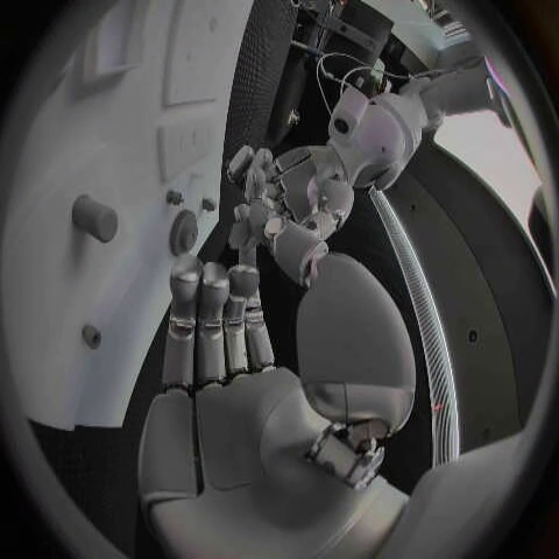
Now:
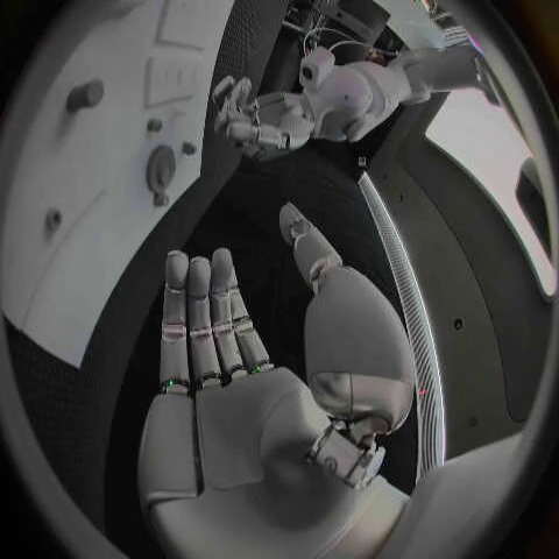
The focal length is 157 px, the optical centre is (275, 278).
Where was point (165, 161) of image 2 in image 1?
[188, 227]
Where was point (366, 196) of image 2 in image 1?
[377, 207]
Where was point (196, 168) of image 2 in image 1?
[215, 218]
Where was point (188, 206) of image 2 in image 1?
[208, 253]
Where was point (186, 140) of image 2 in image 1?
[205, 197]
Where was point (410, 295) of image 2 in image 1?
[426, 312]
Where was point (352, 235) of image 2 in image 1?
[366, 253]
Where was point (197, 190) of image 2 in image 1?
[216, 235]
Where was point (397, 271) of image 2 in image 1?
[412, 285]
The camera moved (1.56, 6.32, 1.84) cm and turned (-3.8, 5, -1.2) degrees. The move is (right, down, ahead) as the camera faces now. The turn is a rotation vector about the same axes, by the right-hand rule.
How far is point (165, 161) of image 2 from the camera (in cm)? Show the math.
Same point in image 1: (188, 227)
Lens distortion: too large to triangulate
Estimated depth ~ 17.4 cm
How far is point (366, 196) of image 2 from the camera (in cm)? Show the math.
Same point in image 1: (377, 207)
Lens distortion: too large to triangulate
Estimated depth ~ 216.7 cm
